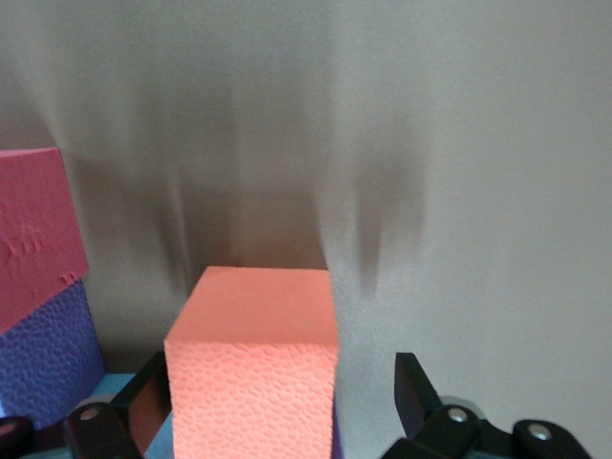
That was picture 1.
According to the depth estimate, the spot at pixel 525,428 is 0.098 m from the camera.
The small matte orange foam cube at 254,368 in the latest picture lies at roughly 0.122 m from the camera.
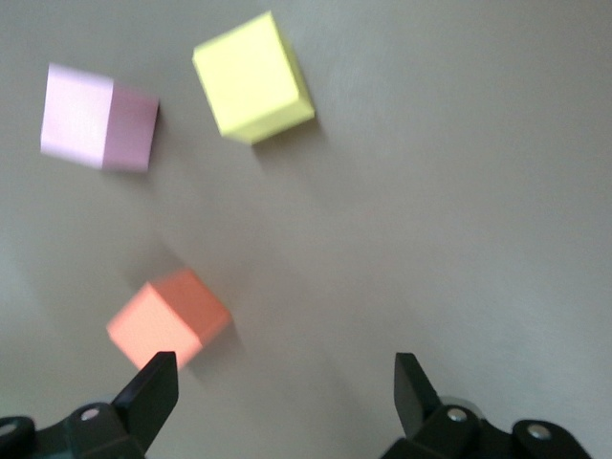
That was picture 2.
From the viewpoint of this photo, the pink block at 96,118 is 0.285 m away.
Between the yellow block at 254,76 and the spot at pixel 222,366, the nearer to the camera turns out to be the yellow block at 254,76.
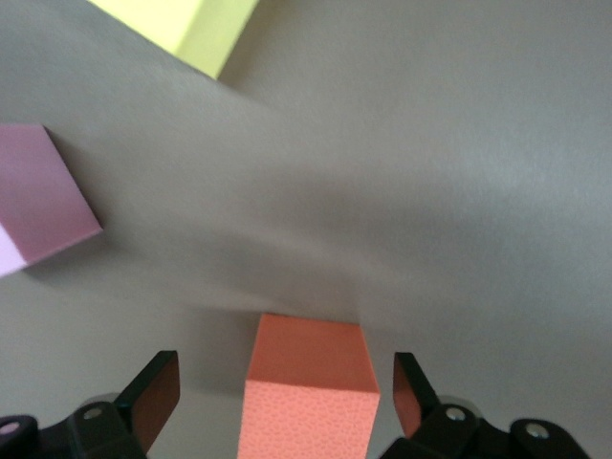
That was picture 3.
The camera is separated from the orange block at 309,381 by 0.168 m.
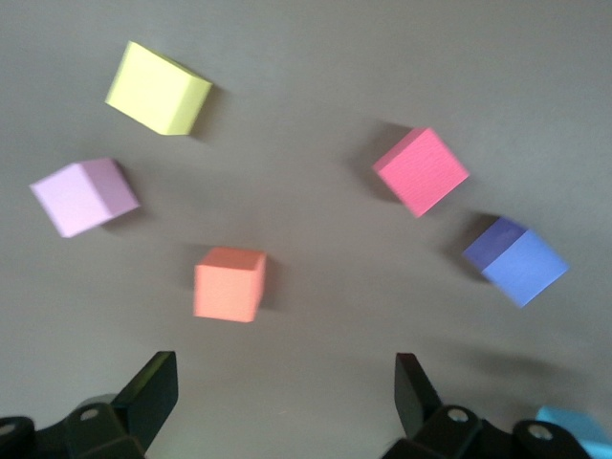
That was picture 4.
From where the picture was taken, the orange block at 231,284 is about 0.389 m away.
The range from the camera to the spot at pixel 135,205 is 0.431 m.
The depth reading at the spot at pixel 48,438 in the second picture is 0.100 m.
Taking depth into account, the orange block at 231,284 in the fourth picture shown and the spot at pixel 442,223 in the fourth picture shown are 0.245 m apart.
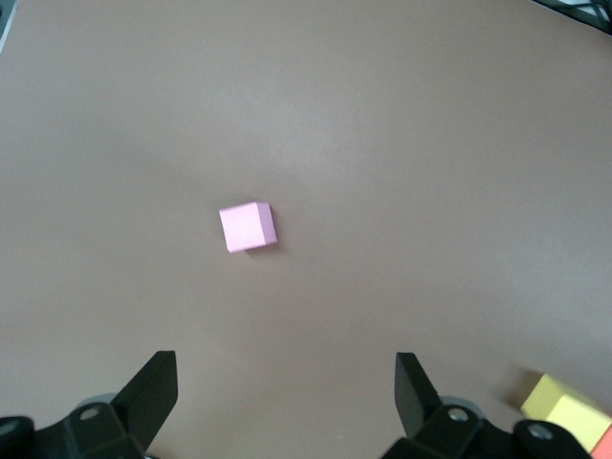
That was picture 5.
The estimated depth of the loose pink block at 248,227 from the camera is 0.543 m.
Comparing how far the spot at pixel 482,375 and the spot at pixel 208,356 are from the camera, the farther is the spot at pixel 208,356.
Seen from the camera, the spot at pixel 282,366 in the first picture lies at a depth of 0.121 m.
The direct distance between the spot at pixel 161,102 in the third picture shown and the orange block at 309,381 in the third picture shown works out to 0.157 m.
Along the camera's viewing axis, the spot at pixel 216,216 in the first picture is 0.172 m out.
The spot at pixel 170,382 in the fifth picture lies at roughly 0.146 m from the camera.
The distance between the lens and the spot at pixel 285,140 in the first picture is 0.162 m.
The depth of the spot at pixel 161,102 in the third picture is 0.191 m.
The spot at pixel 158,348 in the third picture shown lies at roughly 0.229 m from the camera.
